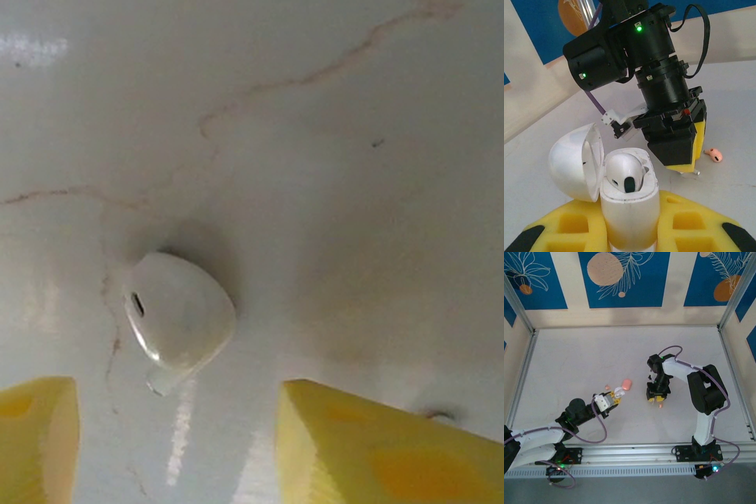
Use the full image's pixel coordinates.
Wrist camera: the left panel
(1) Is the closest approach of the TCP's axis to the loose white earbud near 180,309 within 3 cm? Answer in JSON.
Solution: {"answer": true}
